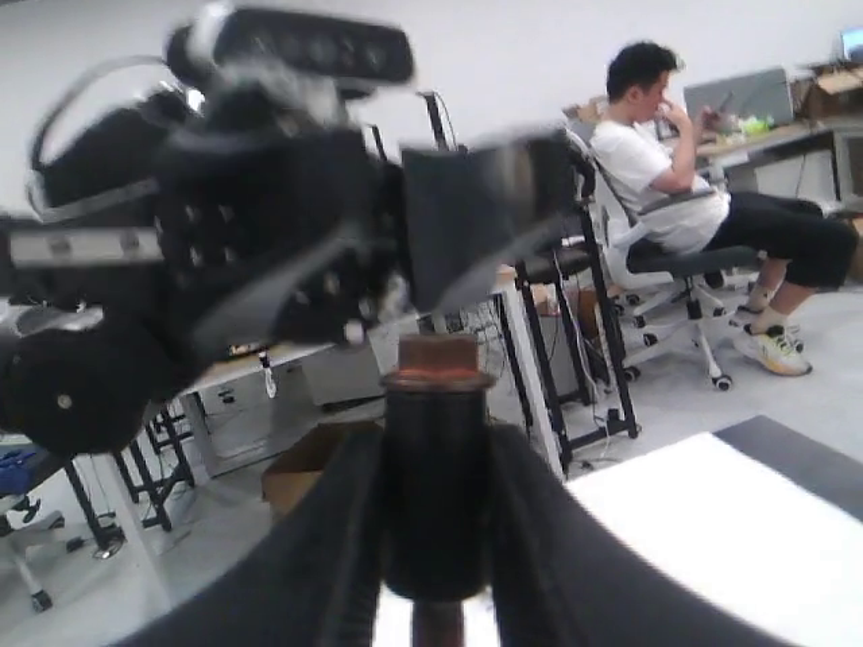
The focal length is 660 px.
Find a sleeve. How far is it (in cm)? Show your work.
Position in the image: (627, 155)
Opposite edges: (603, 138), (656, 177)
Size in the image = √((656 − 603)² + (177 − 138)²) = 66 px
Physical size ≈ 23.0 cm
Distance = focal length × physical size ÷ size in the image = 660 × 23.0 ÷ 66 = 230.0 cm
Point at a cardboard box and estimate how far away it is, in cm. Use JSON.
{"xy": [291, 475], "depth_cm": 193.2}
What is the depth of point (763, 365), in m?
2.392
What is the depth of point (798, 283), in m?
2.281
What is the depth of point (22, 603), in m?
2.112
